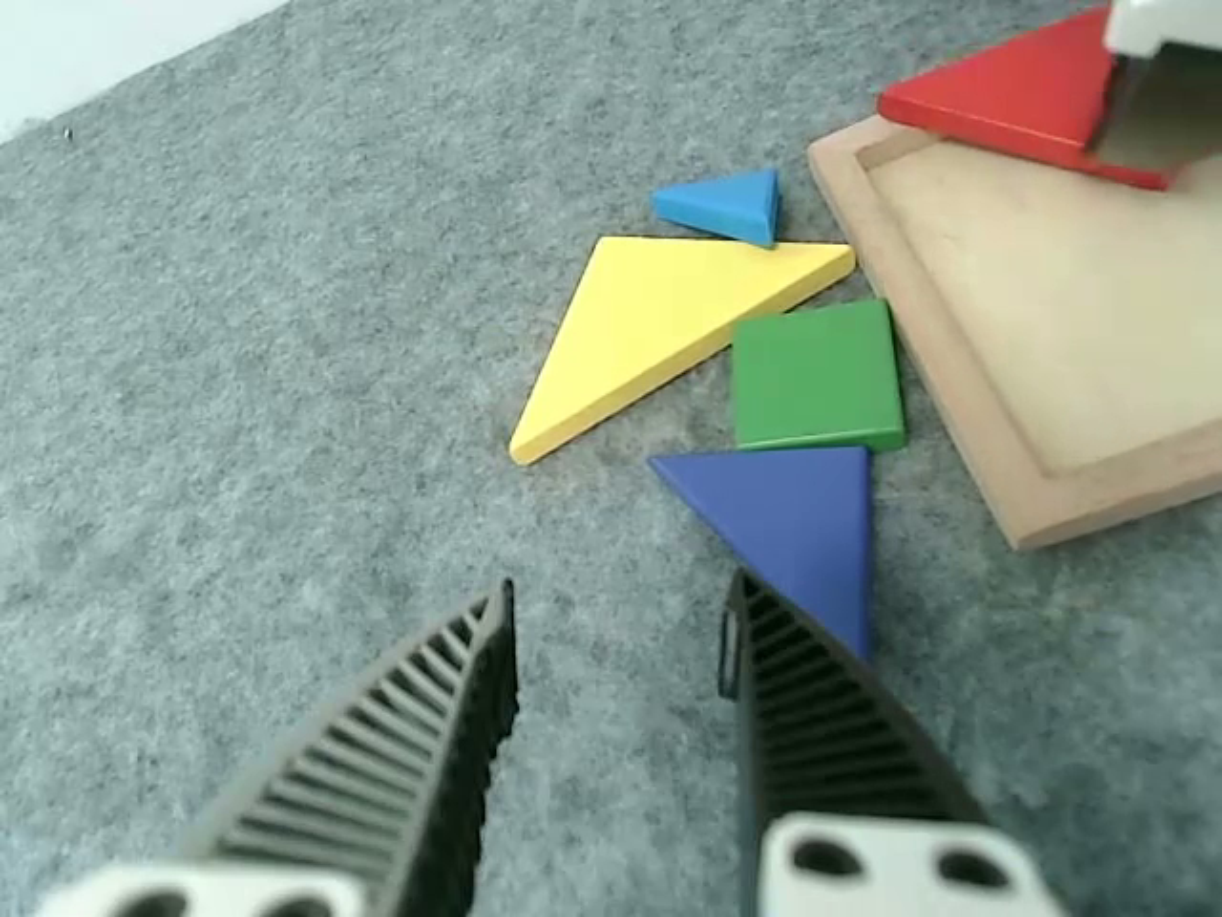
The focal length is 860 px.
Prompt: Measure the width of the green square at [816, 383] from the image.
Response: 3.3 cm

